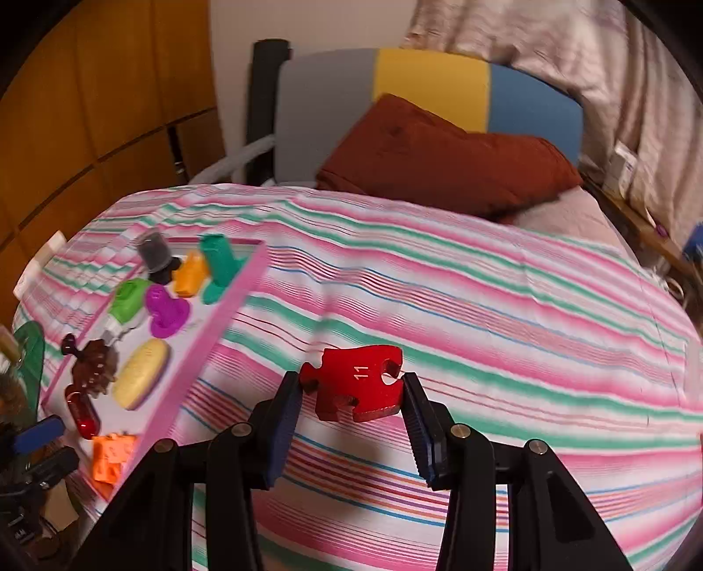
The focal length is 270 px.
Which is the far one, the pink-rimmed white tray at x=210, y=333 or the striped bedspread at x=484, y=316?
the striped bedspread

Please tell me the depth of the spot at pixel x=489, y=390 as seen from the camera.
0.197 m

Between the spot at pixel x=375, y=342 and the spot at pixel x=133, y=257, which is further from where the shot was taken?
the spot at pixel x=133, y=257

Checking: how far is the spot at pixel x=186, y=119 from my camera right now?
0.855 m

